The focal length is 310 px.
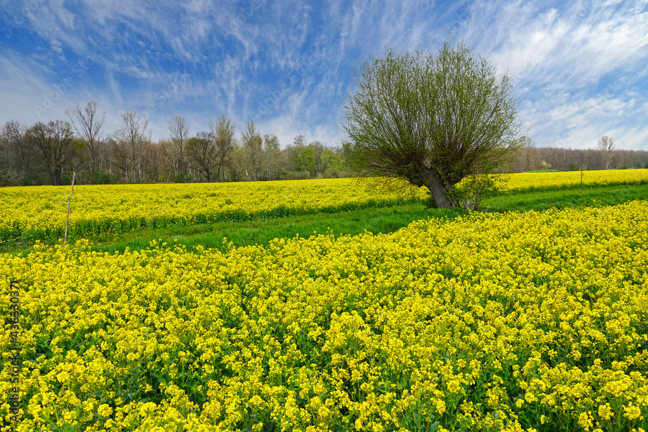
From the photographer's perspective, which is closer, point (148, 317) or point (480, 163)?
point (148, 317)

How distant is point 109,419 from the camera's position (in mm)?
2861

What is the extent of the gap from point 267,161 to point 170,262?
6023 cm

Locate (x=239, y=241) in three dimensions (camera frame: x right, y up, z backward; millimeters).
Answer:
(-2993, -895, -10812)

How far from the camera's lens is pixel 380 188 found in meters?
23.8

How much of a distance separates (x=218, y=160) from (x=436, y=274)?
6214cm

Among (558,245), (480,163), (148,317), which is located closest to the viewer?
(148,317)

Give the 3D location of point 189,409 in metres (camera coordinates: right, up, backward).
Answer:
(-1.40, -2.01, -3.17)

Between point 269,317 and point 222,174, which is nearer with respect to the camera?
point 269,317

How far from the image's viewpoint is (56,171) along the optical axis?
51.9 meters

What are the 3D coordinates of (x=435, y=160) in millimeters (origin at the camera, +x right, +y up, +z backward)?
(6576, 3240, -17969)

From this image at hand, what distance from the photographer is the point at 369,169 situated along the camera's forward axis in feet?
62.0

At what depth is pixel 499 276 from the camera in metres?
5.94

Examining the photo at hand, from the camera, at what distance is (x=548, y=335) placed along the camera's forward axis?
3980 millimetres

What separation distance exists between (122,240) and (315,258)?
1019cm

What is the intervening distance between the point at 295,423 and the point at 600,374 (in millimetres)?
3203

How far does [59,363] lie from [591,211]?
18.1 m

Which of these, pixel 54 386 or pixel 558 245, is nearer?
pixel 54 386

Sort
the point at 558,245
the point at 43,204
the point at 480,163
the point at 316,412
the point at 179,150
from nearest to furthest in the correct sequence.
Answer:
the point at 316,412
the point at 558,245
the point at 480,163
the point at 43,204
the point at 179,150

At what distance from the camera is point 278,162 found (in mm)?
68875

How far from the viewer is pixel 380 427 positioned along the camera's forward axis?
105 inches

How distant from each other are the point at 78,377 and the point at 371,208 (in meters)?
19.2

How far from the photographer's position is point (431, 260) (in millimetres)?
7449
